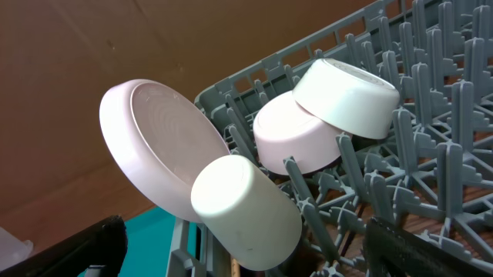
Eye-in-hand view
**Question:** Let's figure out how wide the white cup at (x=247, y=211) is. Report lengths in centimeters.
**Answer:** 6.1 centimeters.

